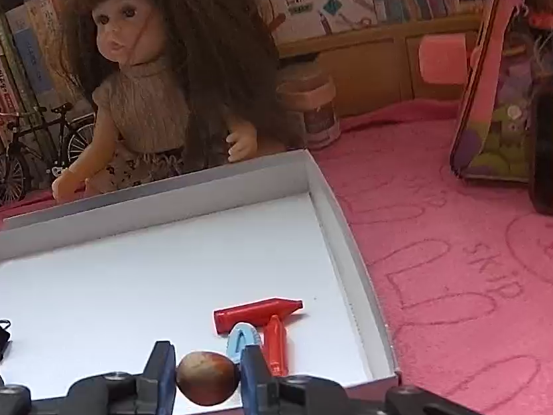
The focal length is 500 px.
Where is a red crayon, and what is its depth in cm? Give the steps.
Location: (258, 311)
Edges: (215, 323), (302, 304)
Apparent size = sqrt((302 - 215)^2 + (323 - 304)^2) = 89 px
Real size ≈ 4.6 cm
Distance from the camera = focal length * real size / apparent size = 500 * 4.6 / 89 = 25.8 cm
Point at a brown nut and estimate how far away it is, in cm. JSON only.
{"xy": [206, 377], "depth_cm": 11.8}
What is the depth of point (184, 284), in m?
0.30
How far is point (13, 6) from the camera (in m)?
0.48
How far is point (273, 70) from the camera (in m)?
0.39
